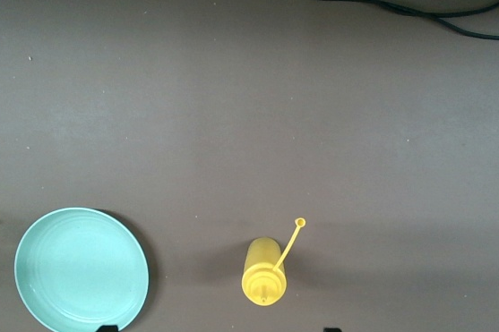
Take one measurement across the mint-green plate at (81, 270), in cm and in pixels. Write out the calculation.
Physical size ≈ 19.7 cm
Opposite edges: (18, 289), (143, 255)
Apparent size = sqrt((143 - 18)^2 + (289 - 255)^2) = 130 px
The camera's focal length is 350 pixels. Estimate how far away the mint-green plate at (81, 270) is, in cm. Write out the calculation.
Depth = focal length * physical size / apparent size = 350 * 19.7 / 130 = 53.0 cm
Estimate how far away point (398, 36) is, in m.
0.464
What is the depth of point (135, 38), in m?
0.479
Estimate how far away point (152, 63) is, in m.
0.482
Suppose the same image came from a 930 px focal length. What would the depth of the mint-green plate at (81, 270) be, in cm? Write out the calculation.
Depth = focal length * physical size / apparent size = 930 * 19.7 / 130 = 140.9 cm
